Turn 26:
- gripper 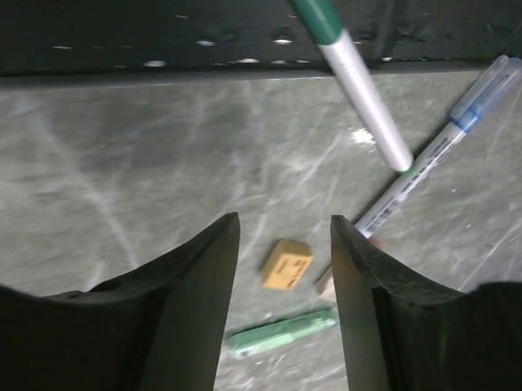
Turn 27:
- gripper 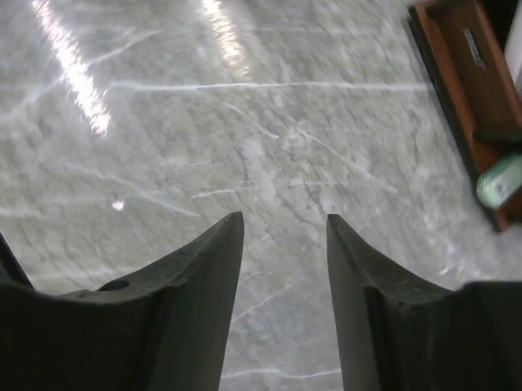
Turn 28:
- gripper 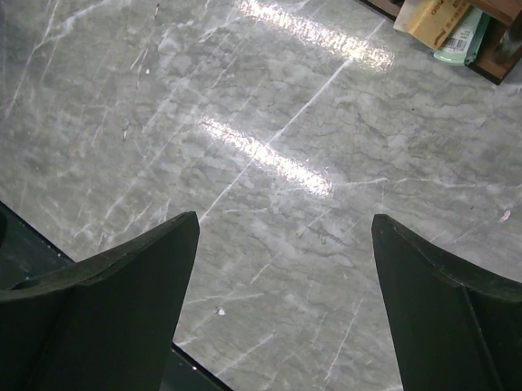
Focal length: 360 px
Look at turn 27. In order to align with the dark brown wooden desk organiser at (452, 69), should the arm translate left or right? right
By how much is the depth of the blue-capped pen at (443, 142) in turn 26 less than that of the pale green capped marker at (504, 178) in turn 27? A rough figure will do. 8 cm
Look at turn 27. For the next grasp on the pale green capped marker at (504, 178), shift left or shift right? right
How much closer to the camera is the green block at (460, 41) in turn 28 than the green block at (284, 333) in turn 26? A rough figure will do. 6 cm
